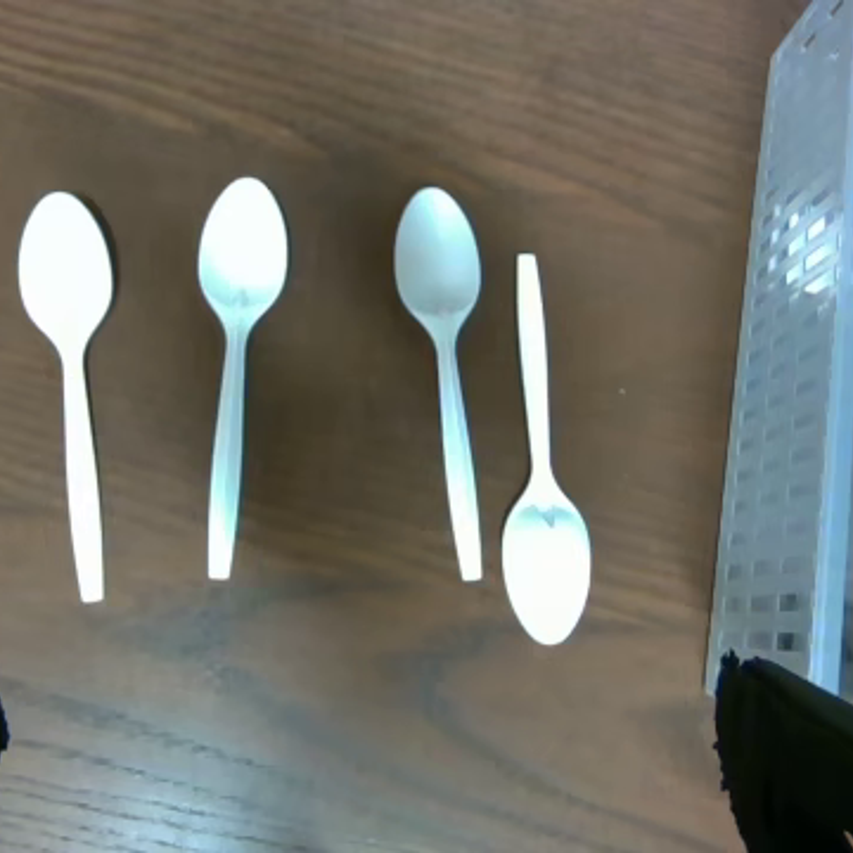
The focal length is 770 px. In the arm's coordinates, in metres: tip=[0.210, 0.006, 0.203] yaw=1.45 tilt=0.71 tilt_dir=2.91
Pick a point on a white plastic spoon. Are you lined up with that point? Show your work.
White plastic spoon: at (62, 252)
Going straight down, the gripper lands at: (295, 645)
Offset right in the image ≈ -0.101 m
Offset up in the image ≈ 0.158 m
Image right, in the arm's axes = (cos(yaw), sin(yaw)) = (cos(1.45), sin(1.45)) = (0.121, 0.993)
Image up, in the arm's axes = (-sin(yaw), cos(yaw)) = (-0.993, 0.121)
Move = offset right * image right + offset up * image up = -0.101 * (0.121, 0.993) + 0.158 * (-0.993, 0.121) = (-0.169, -0.081) m
Target = tip + move = (0.210, 0.006) + (-0.169, -0.081) = (0.041, -0.075) m
Length of the move = sqrt((-0.169)^2 + (-0.081)^2) = 0.187 m
Lined up (within 0.02 m)? 0.187 >= 0.02, so no
